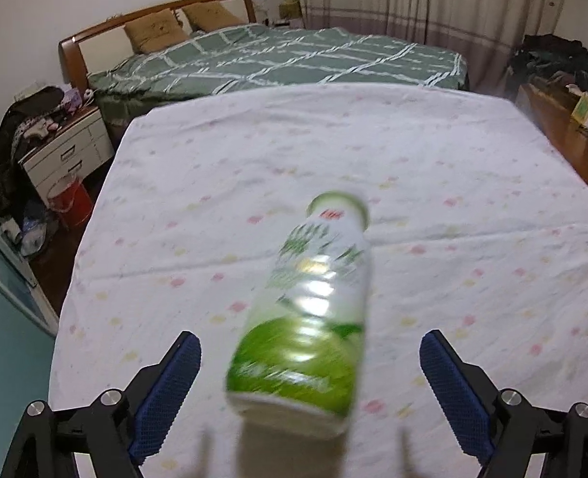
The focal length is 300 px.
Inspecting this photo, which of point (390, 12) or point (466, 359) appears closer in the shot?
point (466, 359)

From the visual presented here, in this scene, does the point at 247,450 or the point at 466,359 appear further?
the point at 466,359

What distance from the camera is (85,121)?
135.9cm

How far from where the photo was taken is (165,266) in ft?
0.667

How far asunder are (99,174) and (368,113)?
188.4cm

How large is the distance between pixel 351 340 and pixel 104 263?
20.7 centimetres

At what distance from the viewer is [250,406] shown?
9.3 centimetres

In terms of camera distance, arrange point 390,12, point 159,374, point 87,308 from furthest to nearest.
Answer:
point 390,12, point 87,308, point 159,374

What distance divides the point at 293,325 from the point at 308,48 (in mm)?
1861

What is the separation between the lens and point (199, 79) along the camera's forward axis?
3.806 feet

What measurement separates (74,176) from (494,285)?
72.68 inches

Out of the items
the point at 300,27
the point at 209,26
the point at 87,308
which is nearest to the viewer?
the point at 87,308

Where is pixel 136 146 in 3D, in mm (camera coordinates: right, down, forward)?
(-204, -122, 334)

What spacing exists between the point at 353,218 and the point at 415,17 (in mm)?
3190

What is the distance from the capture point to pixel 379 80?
974mm

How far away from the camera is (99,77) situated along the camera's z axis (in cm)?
146.6

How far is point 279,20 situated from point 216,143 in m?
3.497

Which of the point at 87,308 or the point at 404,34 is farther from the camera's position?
the point at 404,34

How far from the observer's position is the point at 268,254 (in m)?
0.205

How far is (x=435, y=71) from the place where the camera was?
1130 millimetres

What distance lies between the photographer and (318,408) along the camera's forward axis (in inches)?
3.40

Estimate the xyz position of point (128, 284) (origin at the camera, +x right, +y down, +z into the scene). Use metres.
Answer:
(-0.122, 0.032, 0.193)

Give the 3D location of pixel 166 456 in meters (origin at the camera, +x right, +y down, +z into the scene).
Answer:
(-0.068, 0.111, 0.113)
